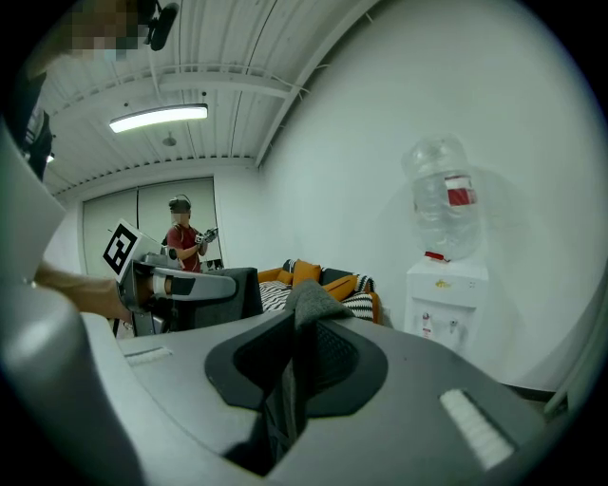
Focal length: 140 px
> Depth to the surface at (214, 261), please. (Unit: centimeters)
The camera is separated from the surface at (214, 261) by 269.7cm.
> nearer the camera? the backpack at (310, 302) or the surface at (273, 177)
Looking at the backpack at (310, 302) and the surface at (273, 177), what sits nearer the lens is the backpack at (310, 302).
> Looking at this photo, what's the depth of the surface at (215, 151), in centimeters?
The camera sees the surface at (215, 151) at a depth of 226.6cm.
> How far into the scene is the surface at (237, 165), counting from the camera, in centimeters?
From where the picture was taken, the surface at (237, 165) is about 273.1cm away.
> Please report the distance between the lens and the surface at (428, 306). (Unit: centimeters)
In camera coordinates, the surface at (428, 306) has a depth of 41.0cm.
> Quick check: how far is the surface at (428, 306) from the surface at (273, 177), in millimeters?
The vector from the surface at (428, 306) to the surface at (273, 177) has a length of 2620mm.
